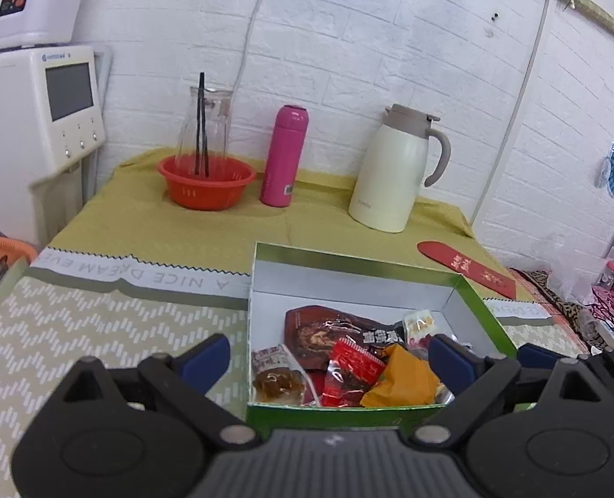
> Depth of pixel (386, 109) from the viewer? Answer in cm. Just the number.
64.5
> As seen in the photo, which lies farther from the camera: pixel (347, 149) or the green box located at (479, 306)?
pixel (347, 149)
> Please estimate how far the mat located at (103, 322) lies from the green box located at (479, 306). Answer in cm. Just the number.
43.5
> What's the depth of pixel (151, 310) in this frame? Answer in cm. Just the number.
33.1
